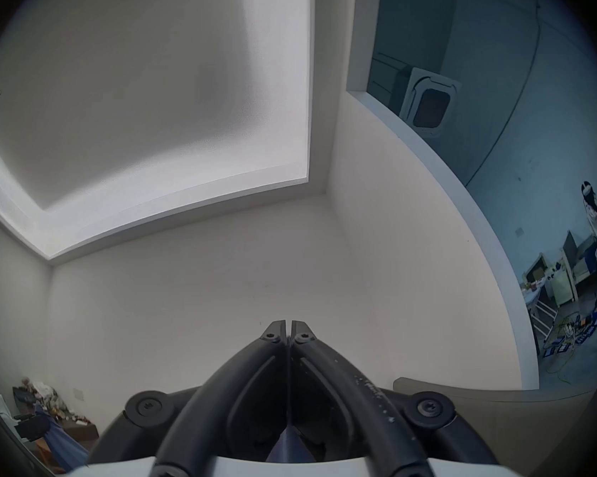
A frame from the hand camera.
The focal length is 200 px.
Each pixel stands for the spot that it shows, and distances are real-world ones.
The direct distance between the spot at pixel (249, 172) and the spot at pixel (386, 271) works out to 1167 mm.
Looking through the camera, the spot at pixel (249, 172) is about 1450 mm away.
The photo places the spot at pixel (456, 140) at a depth of 2503 mm.
The distance from the camera to the spot at pixel (154, 194) is 1258 mm.
